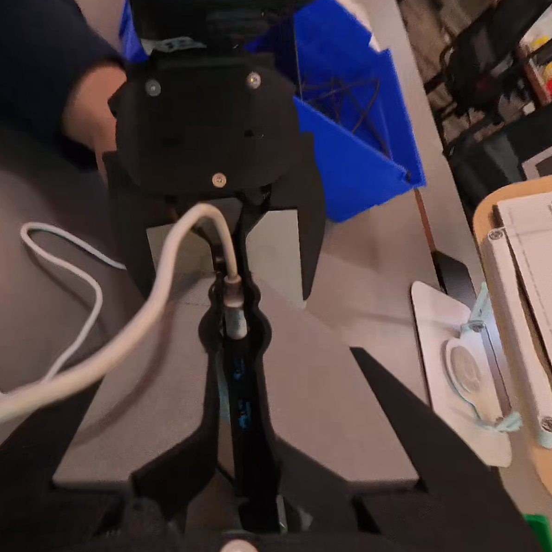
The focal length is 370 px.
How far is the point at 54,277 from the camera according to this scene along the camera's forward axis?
0.739 ft

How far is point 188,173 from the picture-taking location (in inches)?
5.91

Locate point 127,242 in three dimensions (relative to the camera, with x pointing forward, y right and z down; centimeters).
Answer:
(14.8, -6.1, -1.3)

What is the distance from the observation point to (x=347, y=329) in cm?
39.9

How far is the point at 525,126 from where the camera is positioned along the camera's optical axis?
1.777m

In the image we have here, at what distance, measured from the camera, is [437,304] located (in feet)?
1.785

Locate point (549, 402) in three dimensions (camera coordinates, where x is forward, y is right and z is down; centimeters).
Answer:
(32.9, 22.4, 10.8)

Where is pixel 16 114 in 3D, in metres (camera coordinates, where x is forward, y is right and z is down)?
(0.225, -0.162, -0.099)

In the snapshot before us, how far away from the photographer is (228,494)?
0.240 metres

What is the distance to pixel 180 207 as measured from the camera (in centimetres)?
15.4

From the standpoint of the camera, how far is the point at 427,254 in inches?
23.52

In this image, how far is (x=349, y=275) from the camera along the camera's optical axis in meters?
0.440
